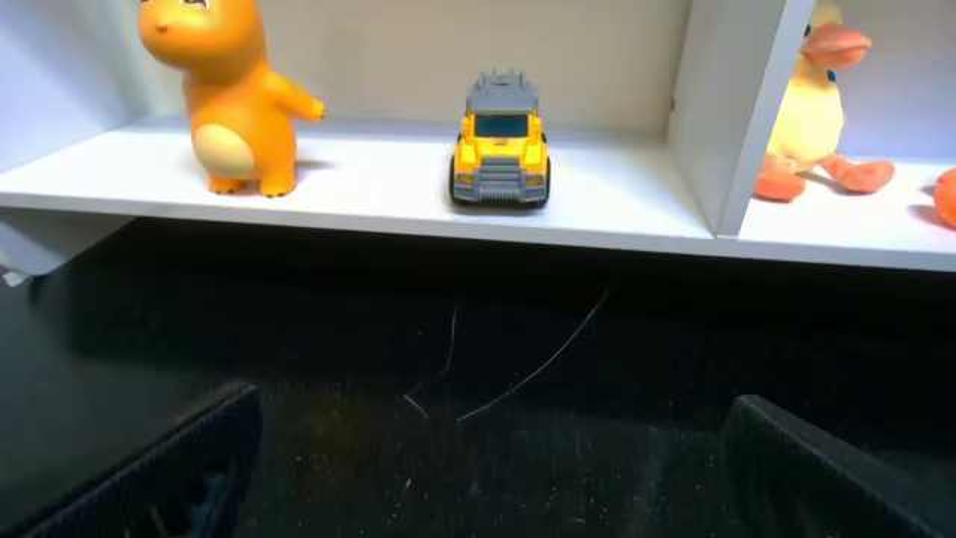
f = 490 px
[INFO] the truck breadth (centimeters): 5.2
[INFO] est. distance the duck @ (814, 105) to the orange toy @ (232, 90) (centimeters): 37.2
